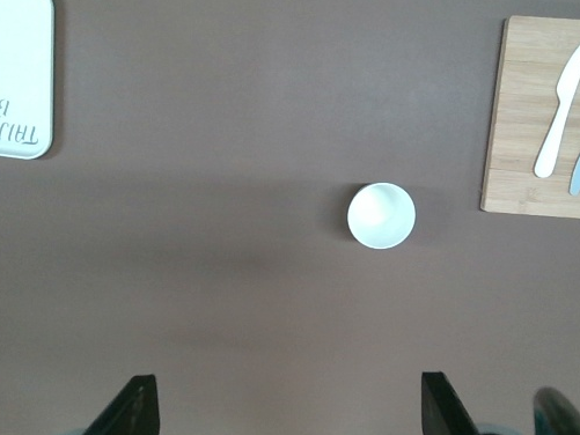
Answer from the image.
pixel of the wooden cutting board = (526,159)
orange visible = no
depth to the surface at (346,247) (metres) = 0.599
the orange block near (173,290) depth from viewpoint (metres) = no orange block in view
